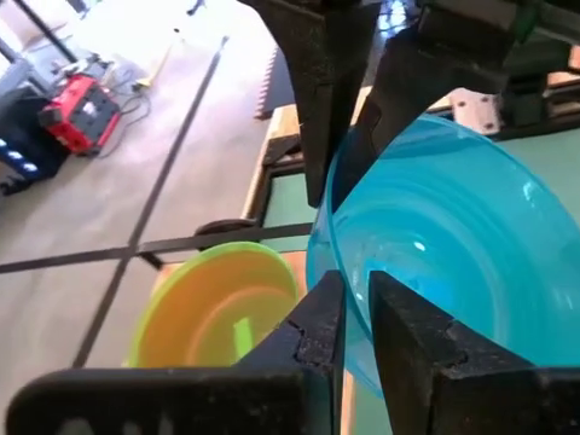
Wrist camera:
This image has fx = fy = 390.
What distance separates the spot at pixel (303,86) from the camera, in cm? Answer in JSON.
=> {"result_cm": 12.3}
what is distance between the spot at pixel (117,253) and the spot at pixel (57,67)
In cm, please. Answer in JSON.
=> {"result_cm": 206.4}
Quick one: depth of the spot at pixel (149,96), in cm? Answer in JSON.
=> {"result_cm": 319.1}
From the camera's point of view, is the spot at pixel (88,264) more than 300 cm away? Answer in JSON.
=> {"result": false}
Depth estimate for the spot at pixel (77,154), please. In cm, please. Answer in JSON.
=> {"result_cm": 297.4}
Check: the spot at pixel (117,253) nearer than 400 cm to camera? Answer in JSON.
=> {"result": true}
